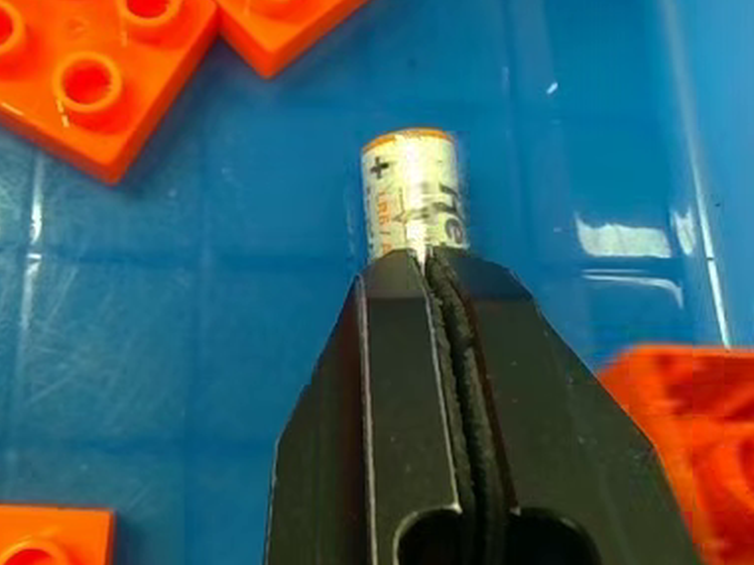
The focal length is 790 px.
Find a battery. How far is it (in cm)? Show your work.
Pixel: (413, 197)
Edges: (364, 198), (461, 190)
Size in pixels = sqrt((461 - 364)^2 + (198 - 190)^2) = 97 px
Physical size ≈ 1.4 cm
Distance from the camera = focal length * physical size / size in pixels = 790 * 1.4 / 97 = 11.4 cm
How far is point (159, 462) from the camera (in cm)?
10.7
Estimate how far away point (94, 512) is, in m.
0.10
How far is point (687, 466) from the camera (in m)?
0.09
